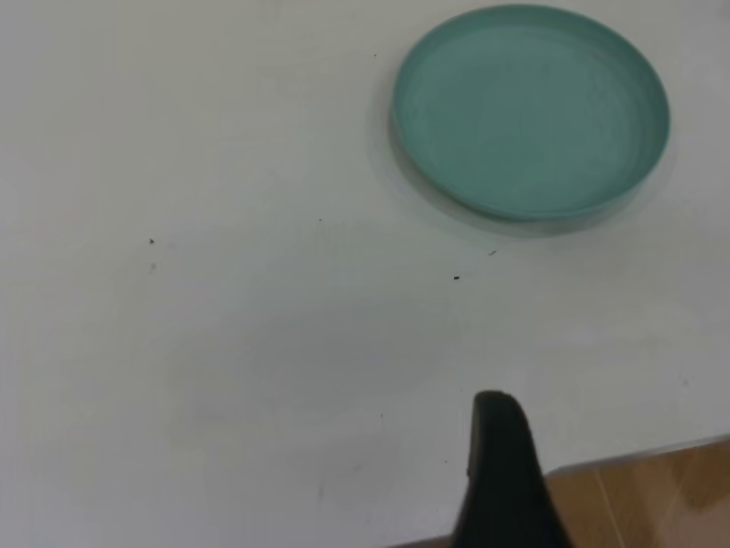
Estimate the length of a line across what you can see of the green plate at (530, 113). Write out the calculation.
Real span ≈ 20.0 cm
Edges: (392, 112), (668, 112)
Span in pixels = 668 − 392 = 276 px
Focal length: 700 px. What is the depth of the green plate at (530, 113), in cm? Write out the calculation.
Distance from the camera = focal length × real span ÷ span in pixels = 700 × 20.0 ÷ 276 = 50.7 cm
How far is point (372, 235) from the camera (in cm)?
48.5
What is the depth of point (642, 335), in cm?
45.1
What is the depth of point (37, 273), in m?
0.474
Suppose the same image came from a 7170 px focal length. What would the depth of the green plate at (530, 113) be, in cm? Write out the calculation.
Distance from the camera = focal length × real span ÷ span in pixels = 7170 × 20.0 ÷ 276 = 519.6 cm
